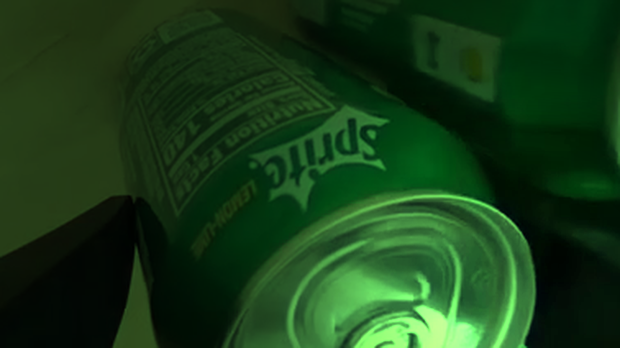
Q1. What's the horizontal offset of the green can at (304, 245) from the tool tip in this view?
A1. Measured sideways from the fingers, the position of the green can at (304, 245) is 0.4 cm to the left.

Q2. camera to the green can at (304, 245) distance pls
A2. The green can at (304, 245) lies at roughly 7.4 cm from the camera.

